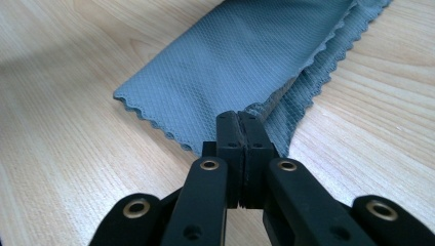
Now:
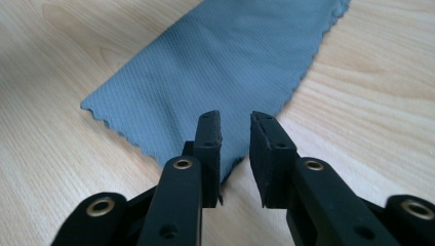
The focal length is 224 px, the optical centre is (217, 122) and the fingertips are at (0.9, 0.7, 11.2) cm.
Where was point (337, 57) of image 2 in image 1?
[384, 50]
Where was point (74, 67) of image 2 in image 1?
[105, 57]
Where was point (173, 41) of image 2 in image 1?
[207, 32]
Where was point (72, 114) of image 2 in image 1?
[103, 104]
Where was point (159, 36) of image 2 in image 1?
[191, 27]
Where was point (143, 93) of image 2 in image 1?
[176, 84]
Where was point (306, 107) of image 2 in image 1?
[353, 101]
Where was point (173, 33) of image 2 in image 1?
[207, 23]
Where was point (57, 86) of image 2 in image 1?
[89, 77]
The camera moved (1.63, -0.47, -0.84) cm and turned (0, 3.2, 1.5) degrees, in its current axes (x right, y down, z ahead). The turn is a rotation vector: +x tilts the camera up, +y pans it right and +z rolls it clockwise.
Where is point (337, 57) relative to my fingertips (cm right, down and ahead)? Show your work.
In image 1: (384, 50)
Lens distortion: small
Without the rotation = (384, 50) rotated by (0, -3.2, -1.5) degrees = (363, 49)
Disparity in x = 363 - 337 = 26 px
Pixels from centre = 363 - 217 = 146 px
Depth = (focal length * move right - pixels from centre * move ahead) / disparity = (224 * 1.63 - 146 * (-0.84)) / 26 = (365.12 - (-122.64)) / 26 = 487.76 / 26 = 18.8 cm
Right of the camera = (x - centre x) * depth / focal length = (337 - 217) * 18.8 / 224 = 10.1 cm
Down from the camera = (y - centre y) * depth / focal length = (57 - 122) * 18.8 / 224 = -5.5 cm
Offset = (right, down, depth) - fingertips = (10.1, -5.5, 18.8) - (0.9, 0.7, 11.2) = (9.2, -6.2, 7.6) cm
Is that point where the fingertips would close? no
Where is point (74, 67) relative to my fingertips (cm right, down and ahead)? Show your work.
In image 1: (105, 57)
Lens distortion: small
Without the rotation = (105, 57) rotated by (0, -3.2, -1.5) degrees = (87, 58)
Disparity in x = 87 - 74 = 13 px
Pixels from centre = 87 - 217 = -130 px
Depth = (focal length * move right - pixels from centre * move ahead) / disparity = (224 * 1.63 - (-130) * (-0.84)) / 13 = (365.12 - 109.2) / 13 = 255.92 / 13 = 19.7 cm
Right of the camera ~ -12.7 cm
Down from the camera ~ -5.0 cm
Offset = (right, down, depth) - fingertips = (-12.7, -5.0, 19.7) - (0.9, 0.7, 11.2) = (-13.6, -5.7, 8.5) cm
Is that point where the fingertips would close? no
